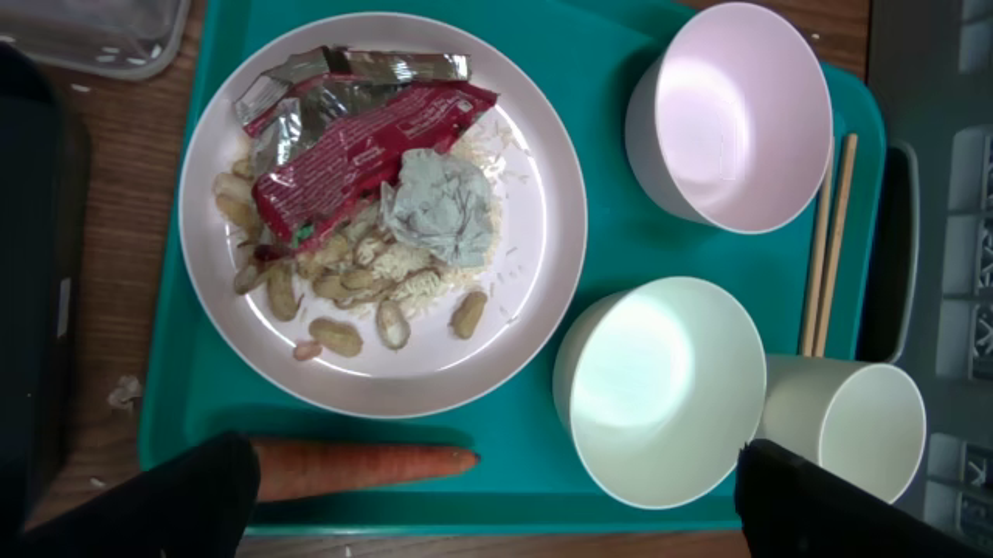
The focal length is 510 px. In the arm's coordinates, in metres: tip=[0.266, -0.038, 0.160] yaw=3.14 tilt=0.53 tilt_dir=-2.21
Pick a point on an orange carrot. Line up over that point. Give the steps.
Orange carrot: pixel (307, 467)
Spot straight below the gripper: (387, 337)
Error right in the picture ≈ -0.036 m
Error up in the picture ≈ -0.054 m
Picture right, in the arm's axes = (cos(yaw), sin(yaw)) = (cos(3.14), sin(3.14)) = (-1.000, 0.002)
Picture up, in the arm's axes = (-sin(yaw), cos(yaw)) = (-0.002, -1.000)
Move = error right × picture right + error up × picture up = -0.036 × (-1.000, 0.002) + (-0.054) × (-0.002, -1.000) = (0.036, 0.054) m
New position = tip + move = (0.266, -0.038) + (0.036, 0.054) = (0.302, 0.016) m
Distance to move = √(0.036² + 0.054²) = 0.065 m
Lined up before moving (within 0.02 m)? 0.065 ≥ 0.02, so no
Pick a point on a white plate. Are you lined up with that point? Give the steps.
White plate: pixel (415, 382)
Spot straight below the gripper: (387, 337)
Error right in the picture ≈ 0.014 m
Error up in the picture ≈ -0.022 m
Picture right, in the arm's axes = (cos(yaw), sin(yaw)) = (cos(3.14), sin(3.14)) = (-1.000, 0.002)
Picture up, in the arm's axes = (-sin(yaw), cos(yaw)) = (-0.002, -1.000)
Move = error right × picture right + error up × picture up = 0.014 × (-1.000, 0.002) + (-0.022) × (-0.002, -1.000) = (-0.014, 0.022) m
New position = tip + move = (0.266, -0.038) + (-0.014, 0.022) = (0.252, -0.016) m
Distance to move = √((-0.014)² + 0.022²) = 0.026 m
Lined up (within 0.02 m)? 0.026 ≥ 0.02, so no
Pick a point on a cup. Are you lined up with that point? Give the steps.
Cup: pixel (860, 442)
Spot straight below the gripper: (387, 337)
Error right in the picture ≈ 0.251 m
Error up in the picture ≈ -0.061 m
Picture right, in the arm's axes = (cos(yaw), sin(yaw)) = (cos(3.14), sin(3.14)) = (-1.000, 0.002)
Picture up, in the arm's axes = (-sin(yaw), cos(yaw)) = (-0.002, -1.000)
Move = error right × picture right + error up × picture up = 0.251 × (-1.000, 0.002) + (-0.061) × (-0.002, -1.000) = (-0.251, 0.062) m
New position = tip + move = (0.266, -0.038) + (-0.251, 0.062) = (0.015, 0.024) m
Distance to move = √((-0.251)² + 0.062²) = 0.259 m
Lined up (within 0.02 m)? 0.259 ≥ 0.02, so no
